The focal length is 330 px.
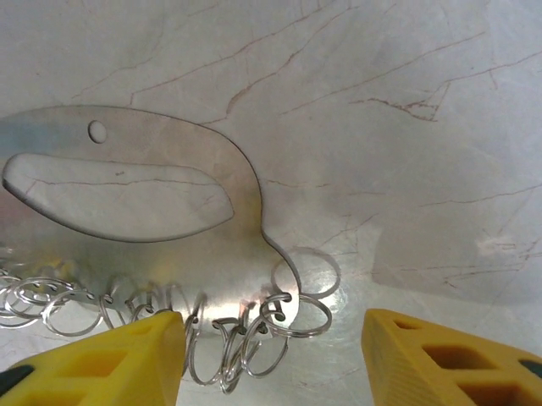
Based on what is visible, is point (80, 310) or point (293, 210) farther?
point (80, 310)

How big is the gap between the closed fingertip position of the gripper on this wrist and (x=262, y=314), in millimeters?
31

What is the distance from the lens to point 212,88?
102mm

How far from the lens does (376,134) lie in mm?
92

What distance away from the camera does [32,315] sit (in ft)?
0.541

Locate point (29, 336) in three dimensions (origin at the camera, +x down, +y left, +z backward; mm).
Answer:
(69, 124, -172)

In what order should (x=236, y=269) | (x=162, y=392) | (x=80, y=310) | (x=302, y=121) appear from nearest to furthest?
(x=162, y=392), (x=302, y=121), (x=236, y=269), (x=80, y=310)

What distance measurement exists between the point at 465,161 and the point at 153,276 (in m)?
0.115

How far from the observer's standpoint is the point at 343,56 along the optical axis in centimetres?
8.9

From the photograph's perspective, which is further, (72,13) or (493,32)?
(72,13)

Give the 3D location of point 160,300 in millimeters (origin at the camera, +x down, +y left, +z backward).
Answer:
(40, 44, -136)

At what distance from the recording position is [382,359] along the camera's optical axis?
0.240 feet

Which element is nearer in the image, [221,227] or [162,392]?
[162,392]

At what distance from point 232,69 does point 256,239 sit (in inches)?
2.15

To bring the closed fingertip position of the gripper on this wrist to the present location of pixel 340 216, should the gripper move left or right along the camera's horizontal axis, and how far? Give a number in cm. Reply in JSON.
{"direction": "right", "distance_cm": 2.1}

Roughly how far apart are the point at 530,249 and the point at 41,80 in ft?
0.547

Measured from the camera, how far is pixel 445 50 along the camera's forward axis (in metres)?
0.081

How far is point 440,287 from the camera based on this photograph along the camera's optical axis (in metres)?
0.100

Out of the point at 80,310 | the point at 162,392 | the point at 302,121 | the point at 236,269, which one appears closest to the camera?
the point at 162,392

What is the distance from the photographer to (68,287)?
0.150 meters

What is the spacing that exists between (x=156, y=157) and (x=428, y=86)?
87mm

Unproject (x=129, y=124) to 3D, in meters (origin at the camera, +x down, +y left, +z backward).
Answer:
(-0.028, 0.048, -0.115)

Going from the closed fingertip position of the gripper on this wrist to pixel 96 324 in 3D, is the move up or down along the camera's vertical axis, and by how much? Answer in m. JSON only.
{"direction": "down", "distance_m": 0.021}

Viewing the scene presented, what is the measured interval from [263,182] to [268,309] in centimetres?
4.8

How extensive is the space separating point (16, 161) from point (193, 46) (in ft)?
0.308

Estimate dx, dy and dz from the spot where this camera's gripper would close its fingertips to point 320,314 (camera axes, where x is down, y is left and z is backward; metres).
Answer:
(0.003, -0.017, -0.023)

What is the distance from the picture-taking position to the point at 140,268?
0.439 ft
